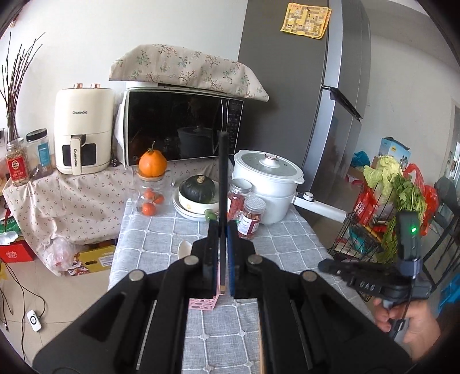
Q: Which is more close to camera, the pink perforated holder or the dark squash?
(a) the pink perforated holder
(b) the dark squash
A: (a) the pink perforated holder
Q: What does the dark squash measure across?
(a) 3.9 in
(b) 6.8 in
A: (a) 3.9 in
Q: What is the distance between the dark squash at (198, 188) and the pink perforated holder at (200, 304), measured point to point?
(a) 7.8 in
(b) 12.6 in
A: (b) 12.6 in
